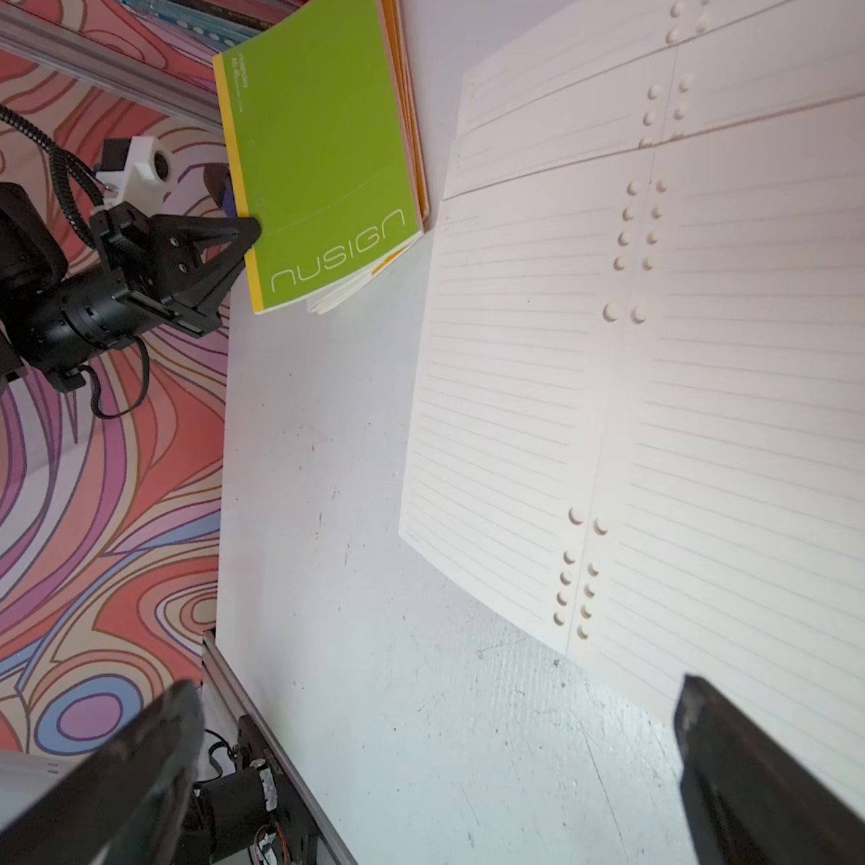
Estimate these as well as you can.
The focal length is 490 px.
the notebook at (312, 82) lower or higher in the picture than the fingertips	higher
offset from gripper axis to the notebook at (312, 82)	107 mm left; 144 mm up
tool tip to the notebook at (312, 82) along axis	394 mm
